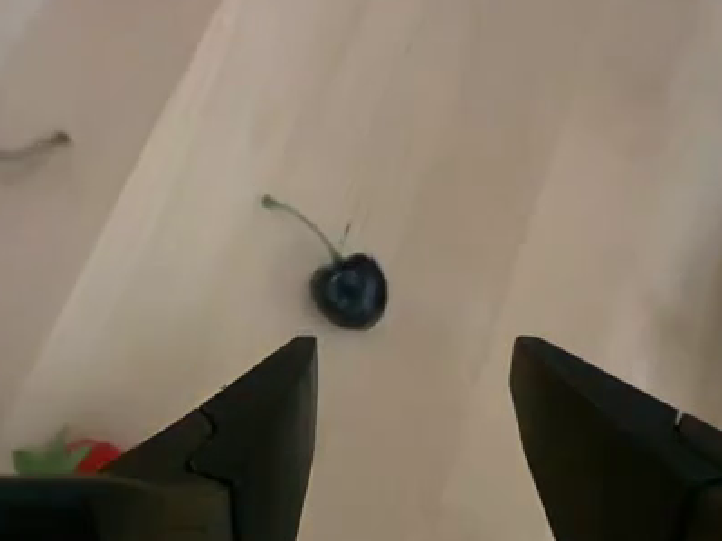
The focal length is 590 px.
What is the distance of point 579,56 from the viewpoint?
0.823 ft

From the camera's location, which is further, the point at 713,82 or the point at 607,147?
the point at 713,82

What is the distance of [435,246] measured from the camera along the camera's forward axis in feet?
0.720

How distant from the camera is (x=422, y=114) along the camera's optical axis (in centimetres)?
22.4

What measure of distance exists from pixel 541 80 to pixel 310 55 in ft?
0.324

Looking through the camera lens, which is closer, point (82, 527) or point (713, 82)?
point (82, 527)

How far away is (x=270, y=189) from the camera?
7.98 inches

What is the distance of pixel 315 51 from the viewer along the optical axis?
0.701 ft

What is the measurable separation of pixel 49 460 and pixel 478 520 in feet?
0.474

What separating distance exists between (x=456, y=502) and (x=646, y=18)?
0.741 feet

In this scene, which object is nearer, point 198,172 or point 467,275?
point 198,172

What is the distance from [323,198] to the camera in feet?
0.684

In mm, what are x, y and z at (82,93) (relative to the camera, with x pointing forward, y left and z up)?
(187, 91, 58)

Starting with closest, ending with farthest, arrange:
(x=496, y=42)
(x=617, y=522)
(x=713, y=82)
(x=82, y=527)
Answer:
(x=82, y=527) → (x=617, y=522) → (x=496, y=42) → (x=713, y=82)

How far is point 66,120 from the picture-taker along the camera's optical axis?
18.5 centimetres

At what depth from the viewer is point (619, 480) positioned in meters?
0.067

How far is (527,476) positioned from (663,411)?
0.159 meters

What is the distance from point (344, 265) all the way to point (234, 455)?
5.22 inches

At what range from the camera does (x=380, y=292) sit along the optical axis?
19.5 centimetres

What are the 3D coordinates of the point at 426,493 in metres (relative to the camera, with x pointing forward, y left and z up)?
(0.208, -0.023, -0.078)

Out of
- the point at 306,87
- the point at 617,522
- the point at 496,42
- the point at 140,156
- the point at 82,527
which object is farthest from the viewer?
the point at 496,42

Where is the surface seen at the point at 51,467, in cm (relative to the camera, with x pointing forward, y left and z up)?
(17.1, 9.1, -5.8)
